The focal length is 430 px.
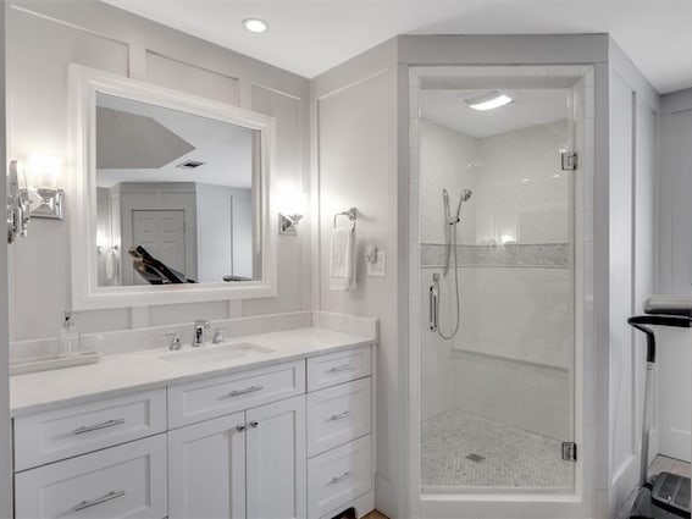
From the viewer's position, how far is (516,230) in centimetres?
246

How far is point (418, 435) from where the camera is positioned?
225 centimetres

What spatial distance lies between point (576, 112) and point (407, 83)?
911mm

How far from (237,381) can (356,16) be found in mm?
1785

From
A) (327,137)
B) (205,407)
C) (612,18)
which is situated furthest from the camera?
(327,137)

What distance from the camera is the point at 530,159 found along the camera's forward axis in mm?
2408

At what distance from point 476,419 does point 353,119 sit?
197 cm

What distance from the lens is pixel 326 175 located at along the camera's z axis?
8.86 ft

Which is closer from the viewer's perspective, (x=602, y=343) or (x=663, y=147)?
(x=602, y=343)

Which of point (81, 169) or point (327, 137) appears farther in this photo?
point (327, 137)

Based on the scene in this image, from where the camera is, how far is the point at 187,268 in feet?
7.44

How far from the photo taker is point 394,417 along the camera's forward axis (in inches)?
89.5

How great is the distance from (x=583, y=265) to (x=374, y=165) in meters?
1.24

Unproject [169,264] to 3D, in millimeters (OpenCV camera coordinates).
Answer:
(-906, 25, 2209)

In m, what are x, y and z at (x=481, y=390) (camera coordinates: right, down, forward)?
(0.85, 0.82, 2.65)

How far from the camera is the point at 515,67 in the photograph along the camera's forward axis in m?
2.19

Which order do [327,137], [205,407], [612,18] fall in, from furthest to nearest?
1. [327,137]
2. [612,18]
3. [205,407]

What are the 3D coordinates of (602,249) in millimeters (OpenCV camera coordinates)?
(1324, -50, 2156)

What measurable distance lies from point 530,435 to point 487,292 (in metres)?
0.86

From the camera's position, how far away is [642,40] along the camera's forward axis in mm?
2211

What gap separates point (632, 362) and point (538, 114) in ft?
5.21

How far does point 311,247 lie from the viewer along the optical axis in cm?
281
